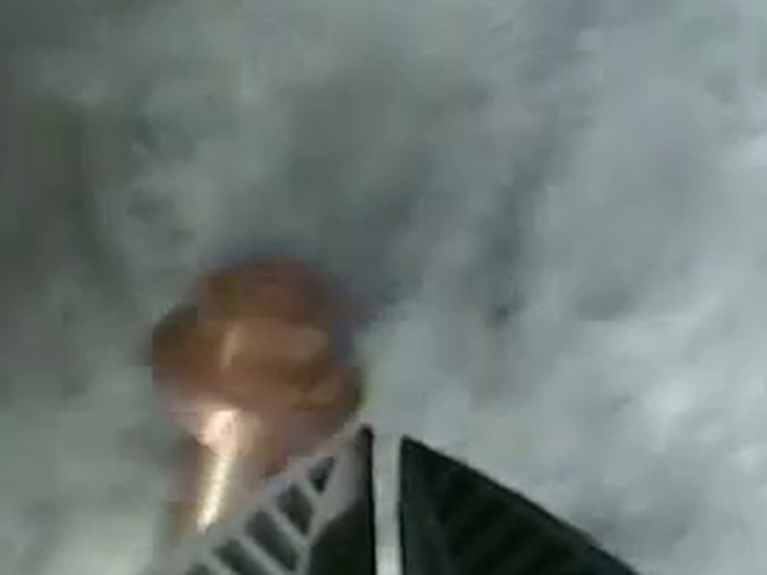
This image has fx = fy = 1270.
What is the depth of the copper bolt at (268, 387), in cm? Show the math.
True size ≈ 1.8 cm
Edge pixels: (168, 402), (363, 373)
Apparent size = √((363 - 168)² + (402 - 373)²) = 197 px
Distance = focal length · true size / apparent size = 1270 · 1.8 / 197 = 11.6 cm
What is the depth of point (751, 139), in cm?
10.9
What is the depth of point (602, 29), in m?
0.107
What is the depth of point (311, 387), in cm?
11.8
